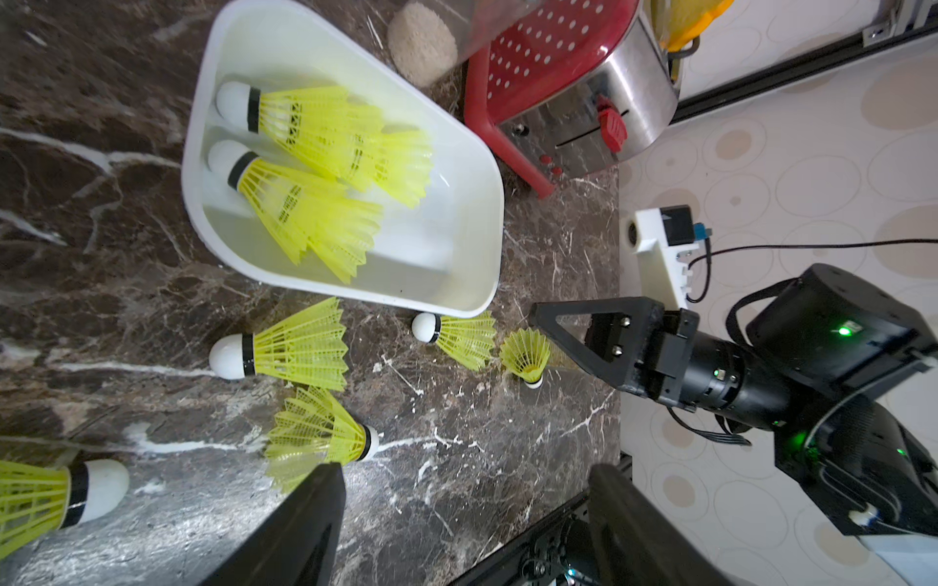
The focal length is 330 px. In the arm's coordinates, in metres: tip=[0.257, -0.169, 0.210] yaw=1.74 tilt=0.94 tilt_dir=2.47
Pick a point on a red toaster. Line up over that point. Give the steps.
Red toaster: at (573, 102)
Where the gripper would land: (263, 388)
Offset right in the image ~ 0.230 m
Offset up in the image ~ 0.253 m
Image right, in the arm's axes = (cos(yaw), sin(yaw)) = (cos(1.74), sin(1.74)) = (-0.168, 0.986)
Image up, in the arm's axes = (-sin(yaw), cos(yaw)) = (-0.986, -0.168)
Move = offset right * image right + offset up * image up = 0.230 * (-0.168, 0.986) + 0.253 * (-0.986, -0.168) = (-0.288, 0.184) m
Target = tip + move = (0.257, -0.169) + (-0.288, 0.184) = (-0.031, 0.015) m
Length of the move = sqrt((-0.288)**2 + 0.184**2) = 0.342 m
Already lined up (within 0.02 m)? 0.342 >= 0.02, so no
